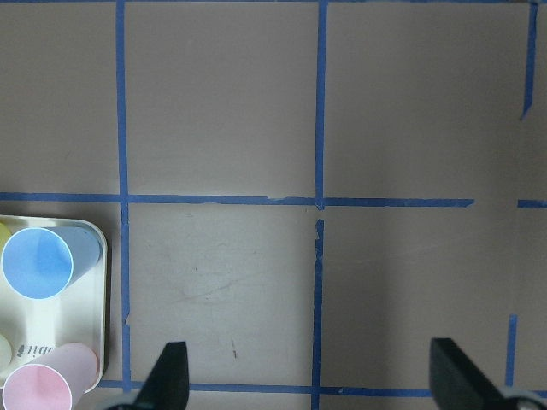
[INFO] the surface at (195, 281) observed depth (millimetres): 493
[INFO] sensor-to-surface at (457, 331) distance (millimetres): 490
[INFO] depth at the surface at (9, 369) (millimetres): 505
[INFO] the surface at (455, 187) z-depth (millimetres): 475
